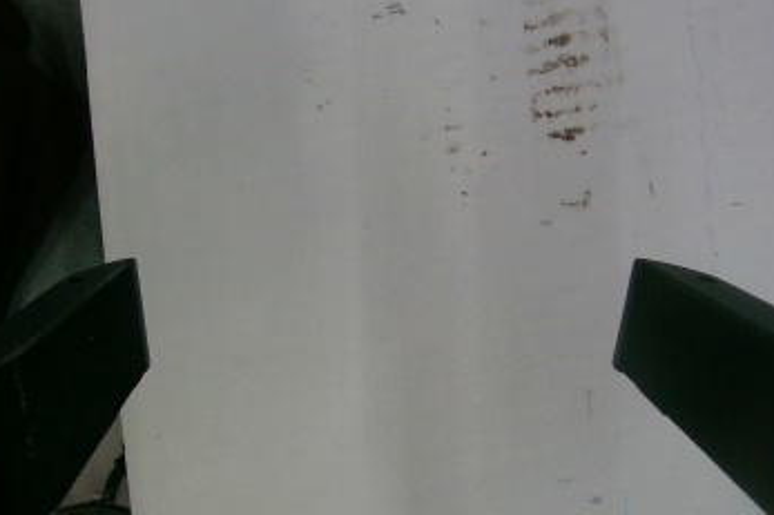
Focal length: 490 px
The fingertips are 12.9 centimeters off the table.
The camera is 24.1 centimeters above the table.
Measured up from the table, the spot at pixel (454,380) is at 0.0 centimeters.
